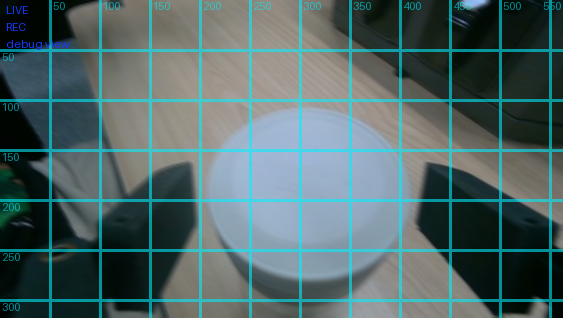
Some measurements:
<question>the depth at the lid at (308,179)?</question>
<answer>That's 4.5 inches.</answer>
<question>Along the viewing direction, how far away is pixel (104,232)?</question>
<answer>Roughly 2.4 inches.</answer>
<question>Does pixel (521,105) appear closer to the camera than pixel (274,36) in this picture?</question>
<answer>Yes</answer>
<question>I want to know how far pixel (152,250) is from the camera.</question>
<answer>It's about 2.7 inches away.</answer>
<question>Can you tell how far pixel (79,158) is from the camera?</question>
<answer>About 16.3 inches.</answer>
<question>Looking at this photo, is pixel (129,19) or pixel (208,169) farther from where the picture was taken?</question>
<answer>Farther: pixel (129,19)</answer>
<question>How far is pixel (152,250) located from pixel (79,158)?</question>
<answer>Best guess: 17.0 inches.</answer>
